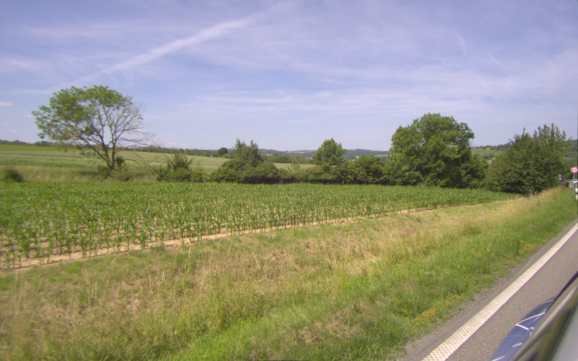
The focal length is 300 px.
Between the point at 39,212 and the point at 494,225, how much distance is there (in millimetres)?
16976

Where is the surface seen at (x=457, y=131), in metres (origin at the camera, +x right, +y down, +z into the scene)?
(25.64, -6.57, 44.53)

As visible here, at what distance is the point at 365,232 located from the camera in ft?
42.2

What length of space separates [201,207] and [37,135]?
33.5m

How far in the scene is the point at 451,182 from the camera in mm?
46516

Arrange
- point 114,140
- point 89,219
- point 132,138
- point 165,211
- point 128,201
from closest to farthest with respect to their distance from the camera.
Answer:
1. point 89,219
2. point 165,211
3. point 128,201
4. point 114,140
5. point 132,138

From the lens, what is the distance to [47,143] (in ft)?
110

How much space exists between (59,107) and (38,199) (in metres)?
25.0

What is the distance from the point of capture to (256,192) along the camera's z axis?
22.2 m

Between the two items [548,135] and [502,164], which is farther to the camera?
[502,164]

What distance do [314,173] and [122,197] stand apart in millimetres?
24735

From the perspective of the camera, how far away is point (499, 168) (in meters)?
45.8

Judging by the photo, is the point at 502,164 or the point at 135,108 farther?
the point at 502,164

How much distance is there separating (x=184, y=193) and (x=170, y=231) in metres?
10.8

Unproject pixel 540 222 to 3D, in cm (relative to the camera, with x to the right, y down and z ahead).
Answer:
(787, 136, 922)

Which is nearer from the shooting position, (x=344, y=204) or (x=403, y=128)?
(x=344, y=204)

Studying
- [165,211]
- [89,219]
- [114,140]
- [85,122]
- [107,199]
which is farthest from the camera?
[114,140]

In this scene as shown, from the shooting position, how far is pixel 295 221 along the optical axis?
524 inches

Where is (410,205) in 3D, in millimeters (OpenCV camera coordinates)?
(8486, 1839, 20201)

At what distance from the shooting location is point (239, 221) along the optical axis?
42.0 feet

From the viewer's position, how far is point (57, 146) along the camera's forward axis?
3814 cm

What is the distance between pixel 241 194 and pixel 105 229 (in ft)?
40.7

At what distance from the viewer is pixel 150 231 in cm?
1009
